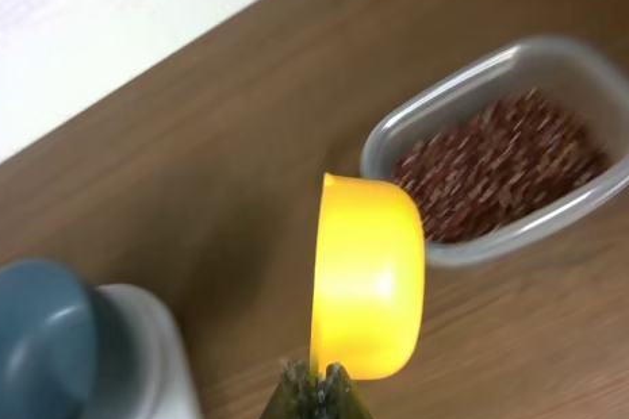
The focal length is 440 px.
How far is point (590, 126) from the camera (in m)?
0.29
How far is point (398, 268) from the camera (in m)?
0.11
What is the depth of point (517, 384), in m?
0.28
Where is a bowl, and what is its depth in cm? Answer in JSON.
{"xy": [552, 64], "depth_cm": 28.6}
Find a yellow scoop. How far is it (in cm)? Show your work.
Location: (369, 266)
Edge pixels: (316, 275), (422, 282)
Span in the image = √((422 - 316)² + (282 - 275)²) = 106 px
Physical span ≈ 2.8 cm
Distance = focal length · physical span / span in the image = 440 · 2.8 / 106 = 11.6 cm
